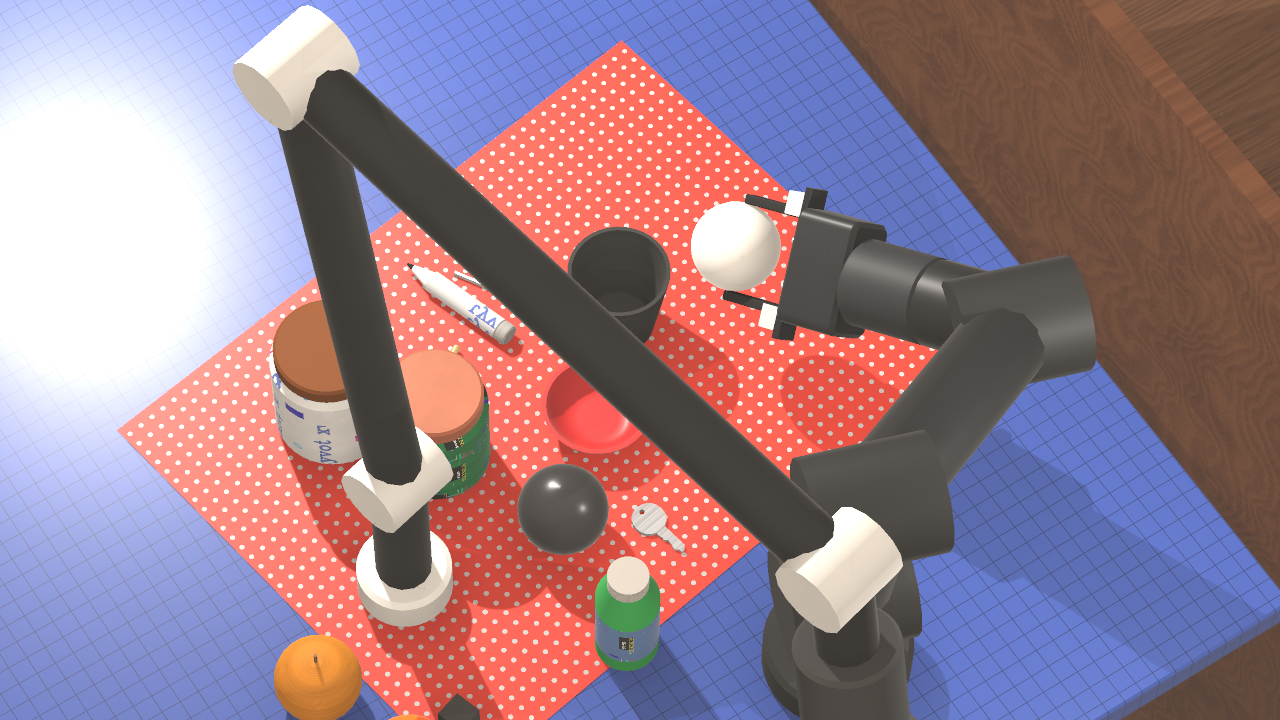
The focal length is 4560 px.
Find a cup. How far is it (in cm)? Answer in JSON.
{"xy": [623, 275], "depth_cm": 342.1}
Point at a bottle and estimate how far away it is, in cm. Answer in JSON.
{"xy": [627, 615], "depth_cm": 321.7}
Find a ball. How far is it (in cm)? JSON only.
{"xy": [563, 509], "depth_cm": 328.0}
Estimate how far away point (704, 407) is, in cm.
276.9
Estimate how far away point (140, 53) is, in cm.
354.2
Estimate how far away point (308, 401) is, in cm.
328.9
